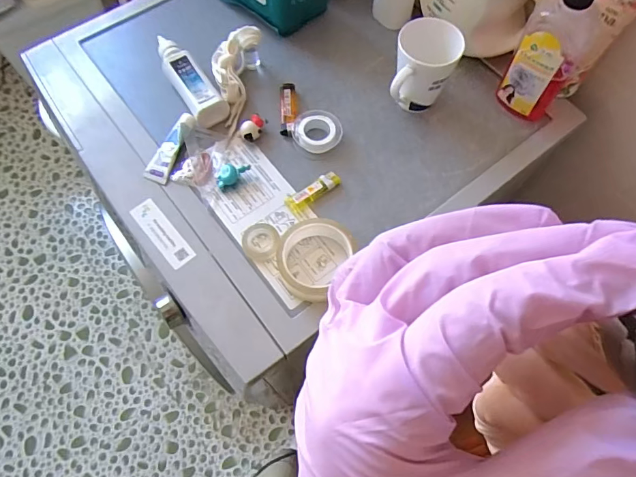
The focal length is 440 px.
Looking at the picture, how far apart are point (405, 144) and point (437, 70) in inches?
4.04

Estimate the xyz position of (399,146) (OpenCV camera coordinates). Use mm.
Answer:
(113, -127, 606)

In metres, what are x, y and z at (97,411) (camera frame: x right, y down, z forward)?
(-0.634, 0.496, 1.262)

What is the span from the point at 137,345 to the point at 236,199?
3.117 ft

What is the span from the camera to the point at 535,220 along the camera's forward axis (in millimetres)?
128

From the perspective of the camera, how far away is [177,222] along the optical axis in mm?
559

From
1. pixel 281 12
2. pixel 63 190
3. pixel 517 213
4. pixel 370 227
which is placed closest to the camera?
pixel 517 213

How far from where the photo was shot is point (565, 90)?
2.059ft

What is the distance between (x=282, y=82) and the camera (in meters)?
0.65

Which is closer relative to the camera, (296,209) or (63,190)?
(296,209)

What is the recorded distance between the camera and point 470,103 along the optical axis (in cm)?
65.0

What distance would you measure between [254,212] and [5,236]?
1.32 meters

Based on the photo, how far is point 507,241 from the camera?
0.11m

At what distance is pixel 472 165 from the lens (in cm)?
60.0

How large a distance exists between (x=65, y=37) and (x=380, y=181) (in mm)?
535

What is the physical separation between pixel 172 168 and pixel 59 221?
1.12 metres

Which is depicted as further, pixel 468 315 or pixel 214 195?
pixel 214 195

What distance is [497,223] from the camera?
0.13 meters

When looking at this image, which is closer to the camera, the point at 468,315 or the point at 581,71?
the point at 468,315

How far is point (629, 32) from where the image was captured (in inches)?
21.90

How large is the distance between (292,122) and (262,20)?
0.20 metres

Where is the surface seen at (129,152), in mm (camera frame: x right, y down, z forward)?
(-255, -117, 595)

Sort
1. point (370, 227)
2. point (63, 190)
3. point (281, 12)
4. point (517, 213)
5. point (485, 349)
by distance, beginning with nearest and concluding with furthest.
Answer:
point (485, 349) < point (517, 213) < point (370, 227) < point (281, 12) < point (63, 190)
